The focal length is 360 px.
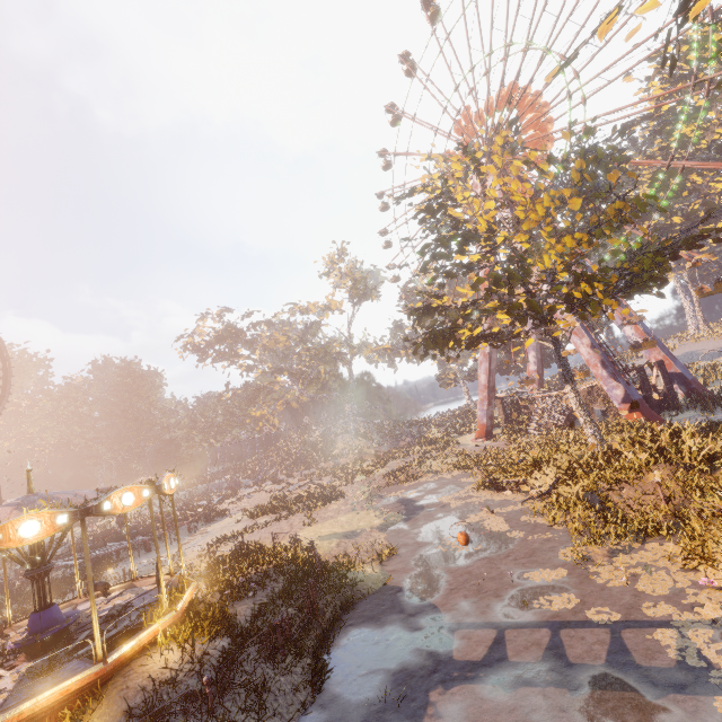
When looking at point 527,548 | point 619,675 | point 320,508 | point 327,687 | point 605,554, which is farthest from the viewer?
point 320,508

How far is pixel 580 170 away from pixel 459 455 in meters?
22.8

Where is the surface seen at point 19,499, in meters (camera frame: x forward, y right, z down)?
(10.69, -10.10, 4.09)

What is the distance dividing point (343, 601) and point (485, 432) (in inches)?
1119

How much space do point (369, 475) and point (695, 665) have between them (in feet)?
83.7

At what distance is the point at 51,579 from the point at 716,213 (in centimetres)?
7046

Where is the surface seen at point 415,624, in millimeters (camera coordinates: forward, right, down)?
(10109, 1532, 7377)

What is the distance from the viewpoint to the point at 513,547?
13.2m

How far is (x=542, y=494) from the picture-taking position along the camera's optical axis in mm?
17469

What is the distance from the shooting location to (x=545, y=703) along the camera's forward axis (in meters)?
6.76

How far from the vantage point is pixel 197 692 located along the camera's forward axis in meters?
7.53

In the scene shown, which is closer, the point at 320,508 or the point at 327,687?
the point at 327,687

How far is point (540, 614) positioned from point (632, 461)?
9.19 m

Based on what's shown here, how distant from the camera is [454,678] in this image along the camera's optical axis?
25.8 ft

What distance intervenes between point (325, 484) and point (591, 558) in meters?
22.8

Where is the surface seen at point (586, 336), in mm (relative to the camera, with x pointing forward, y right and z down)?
(27016, 16843, -1815)

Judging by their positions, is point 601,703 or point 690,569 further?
point 690,569

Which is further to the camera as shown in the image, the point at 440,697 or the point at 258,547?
the point at 258,547

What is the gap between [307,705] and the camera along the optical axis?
812cm

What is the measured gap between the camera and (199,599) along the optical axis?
13734 millimetres

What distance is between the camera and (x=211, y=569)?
1689cm

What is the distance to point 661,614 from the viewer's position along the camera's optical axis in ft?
26.9

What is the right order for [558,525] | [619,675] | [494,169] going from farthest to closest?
[494,169] > [558,525] > [619,675]
